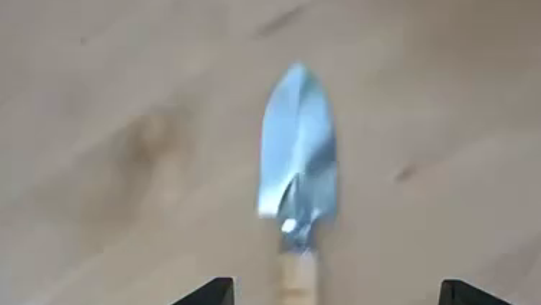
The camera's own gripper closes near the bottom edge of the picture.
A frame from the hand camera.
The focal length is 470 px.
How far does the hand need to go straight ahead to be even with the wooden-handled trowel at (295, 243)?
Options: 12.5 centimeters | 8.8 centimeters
8.8 centimeters
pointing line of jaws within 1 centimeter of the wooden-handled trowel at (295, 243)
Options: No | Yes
No
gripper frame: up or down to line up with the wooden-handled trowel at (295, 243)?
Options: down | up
down
